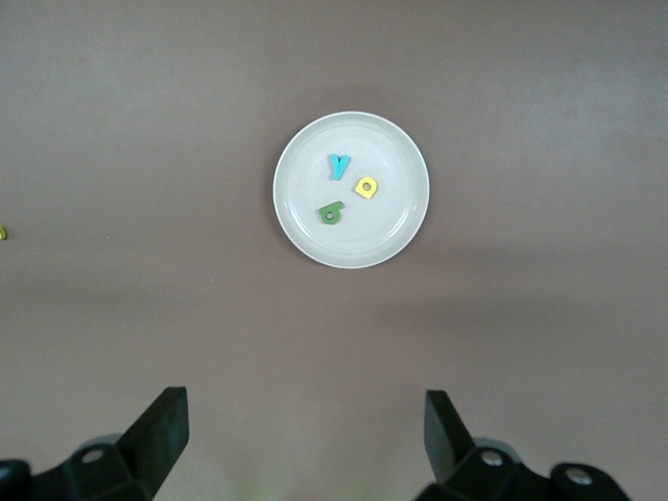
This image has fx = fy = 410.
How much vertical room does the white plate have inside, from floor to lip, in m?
0.018
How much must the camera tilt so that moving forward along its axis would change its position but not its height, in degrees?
77
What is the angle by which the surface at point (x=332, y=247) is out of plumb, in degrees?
69
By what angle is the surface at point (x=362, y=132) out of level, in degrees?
19
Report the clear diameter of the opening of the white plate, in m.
0.188
